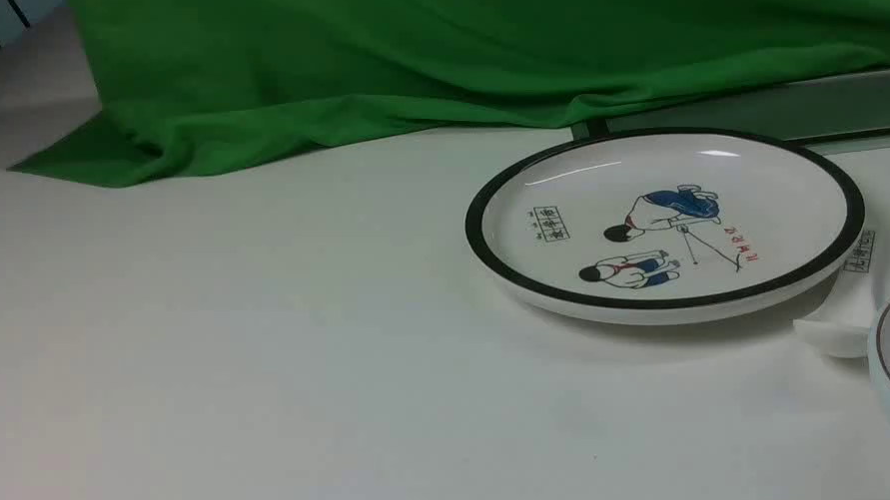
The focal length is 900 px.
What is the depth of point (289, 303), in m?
0.46
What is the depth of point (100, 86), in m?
0.61
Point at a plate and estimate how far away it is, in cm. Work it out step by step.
Position in the image: (647, 226)
Endpoints: (467, 233), (863, 219)
Apparent size = √((863 - 467)² + (233 - 219)²) = 396 px
True size ≈ 18.6 cm
Depth = focal length · true size / apparent size = 900 · 18.6 / 396 = 42.3 cm
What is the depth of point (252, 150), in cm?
59.8
